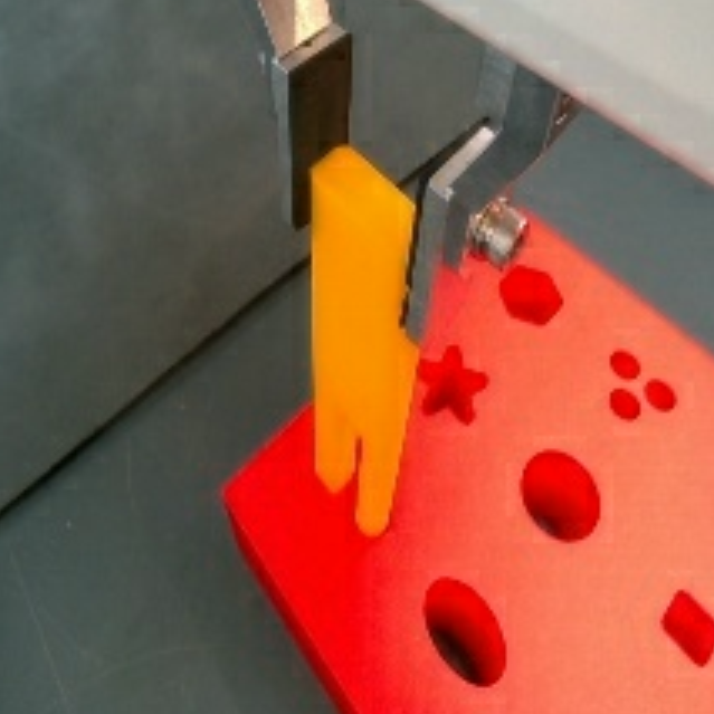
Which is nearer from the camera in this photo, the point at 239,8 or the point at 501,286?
the point at 501,286

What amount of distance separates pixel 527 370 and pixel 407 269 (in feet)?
0.566

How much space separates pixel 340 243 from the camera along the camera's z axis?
153 millimetres

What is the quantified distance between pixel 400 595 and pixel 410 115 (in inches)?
12.53

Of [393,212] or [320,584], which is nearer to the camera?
[393,212]

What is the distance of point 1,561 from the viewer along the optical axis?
0.282 metres

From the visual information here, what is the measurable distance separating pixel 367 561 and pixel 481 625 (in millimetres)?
55

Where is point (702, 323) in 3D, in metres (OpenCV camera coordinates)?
(0.238, -0.017, 0.369)

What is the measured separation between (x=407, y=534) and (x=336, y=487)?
0.037m

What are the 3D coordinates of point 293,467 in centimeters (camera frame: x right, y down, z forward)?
(-3.1, 4.1, 25.7)

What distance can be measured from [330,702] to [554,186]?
345mm

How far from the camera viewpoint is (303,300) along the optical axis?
0.376 meters

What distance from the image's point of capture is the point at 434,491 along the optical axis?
0.252 metres

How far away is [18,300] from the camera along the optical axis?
0.951 feet

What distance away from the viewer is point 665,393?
28.3 cm

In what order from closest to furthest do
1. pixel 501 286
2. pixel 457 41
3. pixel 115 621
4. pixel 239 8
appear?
1. pixel 115 621
2. pixel 501 286
3. pixel 239 8
4. pixel 457 41

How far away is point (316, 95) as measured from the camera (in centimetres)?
13.9

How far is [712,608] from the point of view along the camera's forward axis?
0.227 m

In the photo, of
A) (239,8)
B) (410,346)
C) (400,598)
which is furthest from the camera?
(239,8)

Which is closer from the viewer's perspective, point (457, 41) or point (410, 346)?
point (410, 346)

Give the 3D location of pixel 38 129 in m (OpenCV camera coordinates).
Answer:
(-0.182, -0.098, 0.291)

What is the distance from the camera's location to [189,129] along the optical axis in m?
0.339

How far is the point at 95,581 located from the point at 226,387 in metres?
0.114
